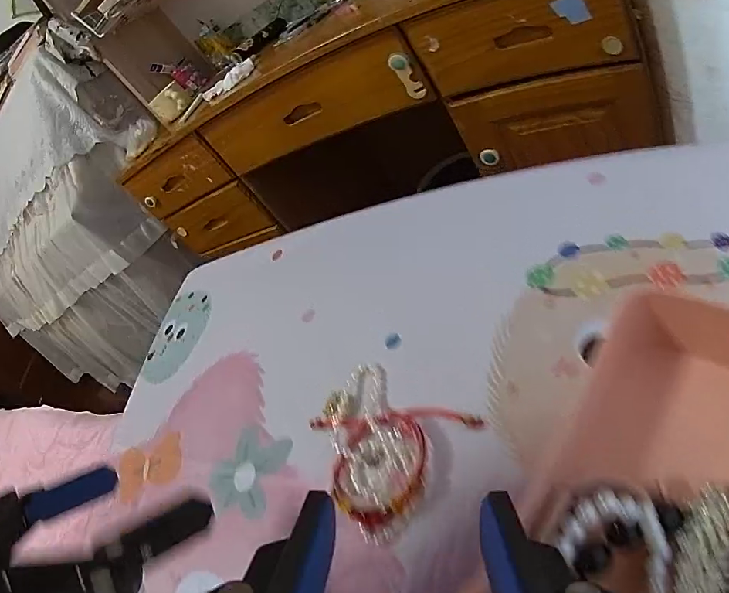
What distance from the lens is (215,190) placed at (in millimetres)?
1069

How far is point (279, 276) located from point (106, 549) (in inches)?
12.59

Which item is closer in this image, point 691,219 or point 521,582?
point 521,582

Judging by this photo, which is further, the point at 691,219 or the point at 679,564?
the point at 691,219

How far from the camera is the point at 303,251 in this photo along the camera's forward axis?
43.2 cm

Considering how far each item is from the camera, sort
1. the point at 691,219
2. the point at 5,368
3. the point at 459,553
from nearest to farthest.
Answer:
the point at 459,553 < the point at 691,219 < the point at 5,368

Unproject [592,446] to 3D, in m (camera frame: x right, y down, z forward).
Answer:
(0.091, 0.057, 0.165)

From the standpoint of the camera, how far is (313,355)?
13.17 inches

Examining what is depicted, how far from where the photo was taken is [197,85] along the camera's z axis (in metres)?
1.255

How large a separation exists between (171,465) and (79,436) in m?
0.599

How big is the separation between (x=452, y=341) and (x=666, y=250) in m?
0.140

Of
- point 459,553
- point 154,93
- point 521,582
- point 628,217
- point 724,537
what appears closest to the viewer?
point 521,582

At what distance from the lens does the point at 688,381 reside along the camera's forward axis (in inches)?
7.04

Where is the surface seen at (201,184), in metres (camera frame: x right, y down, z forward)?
(-0.387, -0.276, 1.061)

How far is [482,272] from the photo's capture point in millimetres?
296

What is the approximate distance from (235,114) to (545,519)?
915 mm

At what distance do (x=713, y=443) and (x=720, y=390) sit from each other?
26mm

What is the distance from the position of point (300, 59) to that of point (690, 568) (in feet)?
2.720

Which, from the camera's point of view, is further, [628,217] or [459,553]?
[628,217]

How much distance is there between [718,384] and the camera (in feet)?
0.555

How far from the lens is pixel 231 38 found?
49.65 inches

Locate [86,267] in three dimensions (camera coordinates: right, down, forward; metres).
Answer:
(-0.867, -0.124, 1.296)

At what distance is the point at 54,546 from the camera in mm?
630
